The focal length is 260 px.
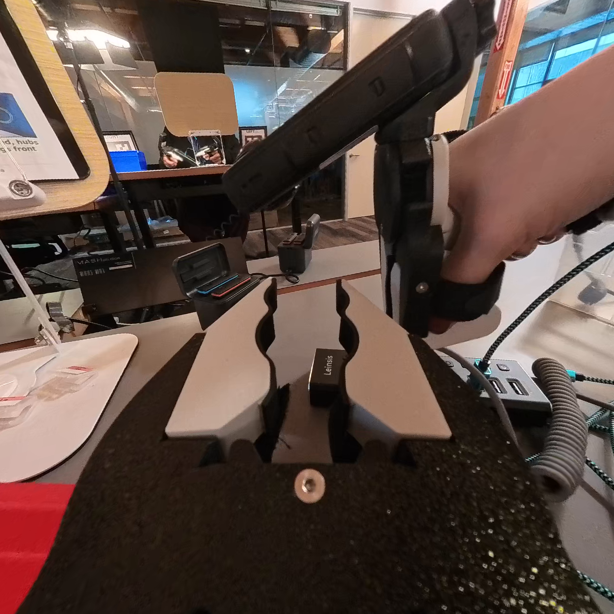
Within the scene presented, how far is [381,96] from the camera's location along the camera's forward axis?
103 mm

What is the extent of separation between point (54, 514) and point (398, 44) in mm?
231

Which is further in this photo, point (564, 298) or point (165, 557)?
point (564, 298)

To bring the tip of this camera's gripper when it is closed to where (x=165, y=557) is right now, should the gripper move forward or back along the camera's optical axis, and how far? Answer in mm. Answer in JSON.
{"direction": "back", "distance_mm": 111}

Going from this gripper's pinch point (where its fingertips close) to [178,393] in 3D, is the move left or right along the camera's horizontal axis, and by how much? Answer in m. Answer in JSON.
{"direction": "left", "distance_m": 0.036}

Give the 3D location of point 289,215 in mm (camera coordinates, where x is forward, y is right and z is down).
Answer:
(3988, -270, -1413)

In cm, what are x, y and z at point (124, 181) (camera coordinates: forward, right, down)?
(128.1, -90.9, -62.6)

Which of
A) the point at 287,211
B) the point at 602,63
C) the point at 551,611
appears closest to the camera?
the point at 551,611

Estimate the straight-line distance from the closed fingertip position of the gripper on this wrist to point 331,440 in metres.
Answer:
0.116

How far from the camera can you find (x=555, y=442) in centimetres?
15.4

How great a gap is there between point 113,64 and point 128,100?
232.8cm

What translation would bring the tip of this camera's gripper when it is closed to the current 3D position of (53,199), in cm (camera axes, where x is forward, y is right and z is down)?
(6.5, -21.4, -7.5)

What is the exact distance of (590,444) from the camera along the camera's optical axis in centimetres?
17.2

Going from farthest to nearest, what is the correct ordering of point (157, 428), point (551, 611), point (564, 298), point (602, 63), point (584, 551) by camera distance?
1. point (564, 298)
2. point (584, 551)
3. point (602, 63)
4. point (157, 428)
5. point (551, 611)

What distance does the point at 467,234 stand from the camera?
0.123m

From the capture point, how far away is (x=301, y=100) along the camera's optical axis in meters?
3.306

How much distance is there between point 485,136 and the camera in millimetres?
114

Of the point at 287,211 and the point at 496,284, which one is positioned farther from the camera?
the point at 287,211

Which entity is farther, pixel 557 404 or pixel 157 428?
pixel 557 404

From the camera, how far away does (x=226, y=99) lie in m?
1.244

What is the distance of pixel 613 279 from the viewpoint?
10.73 inches

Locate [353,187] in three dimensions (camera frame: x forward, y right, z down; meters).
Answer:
(4.036, 0.734, -1.871)

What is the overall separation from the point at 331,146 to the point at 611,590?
9.28 inches

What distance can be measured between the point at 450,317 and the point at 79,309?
48.6cm

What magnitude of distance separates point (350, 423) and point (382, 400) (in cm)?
1.2

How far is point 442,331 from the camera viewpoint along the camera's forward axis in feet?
0.487

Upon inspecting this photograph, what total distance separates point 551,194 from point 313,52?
4.285 metres
